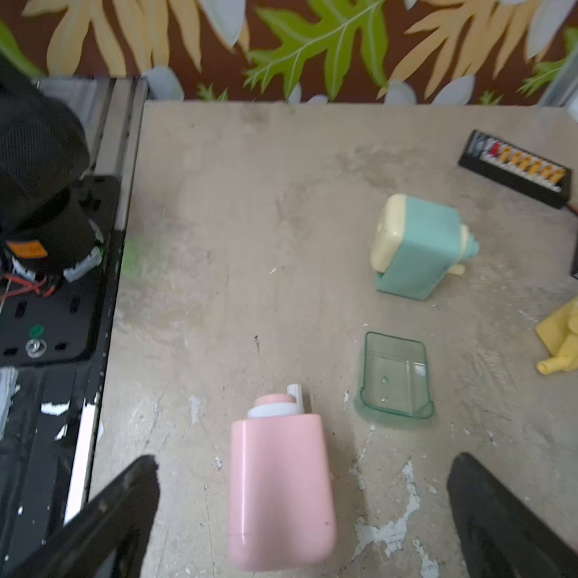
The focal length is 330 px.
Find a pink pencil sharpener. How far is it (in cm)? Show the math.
Location: (279, 484)
Edge pixels: (230, 481), (330, 474)
Size in pixels = sqrt((330 - 230)^2 + (481 - 474)^2) = 100 px
Physical size ≈ 5.2 cm
Distance from the camera = focal length * physical size / size in pixels = 330 * 5.2 / 100 = 17.2 cm
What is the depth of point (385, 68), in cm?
52.7
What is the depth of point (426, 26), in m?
0.489
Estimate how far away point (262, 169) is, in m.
0.404
